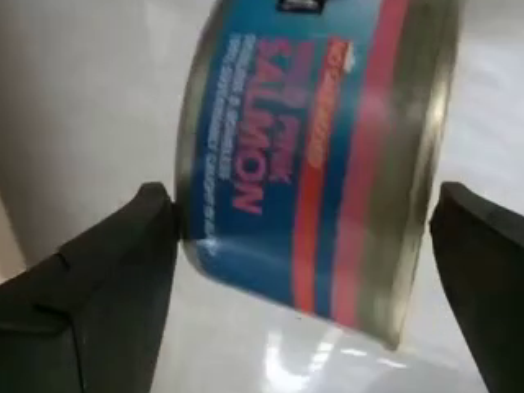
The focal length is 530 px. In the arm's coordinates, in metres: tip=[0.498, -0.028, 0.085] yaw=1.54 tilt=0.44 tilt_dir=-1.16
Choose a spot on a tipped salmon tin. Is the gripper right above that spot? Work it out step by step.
Tipped salmon tin: pixel (325, 140)
Spot straight below the gripper: (302, 212)
Error right in the picture ≈ 0.006 m
Error up in the picture ≈ 0.026 m
Picture right, in the arm's axes = (cos(yaw), sin(yaw)) = (cos(1.54), sin(1.54)) = (0.031, 1.000)
Picture up, in the arm's axes = (-sin(yaw), cos(yaw)) = (-1.000, 0.031)
Move = error right × picture right + error up × picture up = 0.006 × (0.031, 1.000) + 0.026 × (-1.000, 0.031) = (-0.026, 0.007) m
Target = tip + move = (0.498, -0.028) + (-0.026, 0.007) = (0.472, -0.021) m
Distance to move = √((-0.026)² + 0.007²) = 0.027 m
Lined up (within 0.02 m)? 0.027 ≥ 0.02, so no
